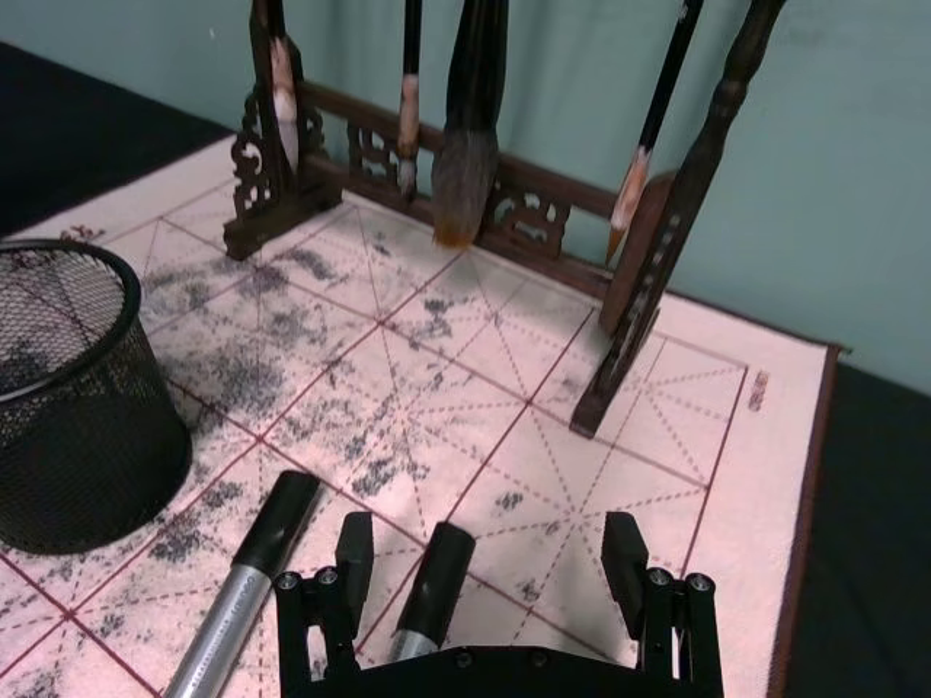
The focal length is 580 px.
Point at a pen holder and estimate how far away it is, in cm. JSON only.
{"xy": [74, 390], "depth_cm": 18.8}
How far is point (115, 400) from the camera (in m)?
0.205
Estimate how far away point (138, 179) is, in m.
0.435
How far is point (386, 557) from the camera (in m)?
0.243
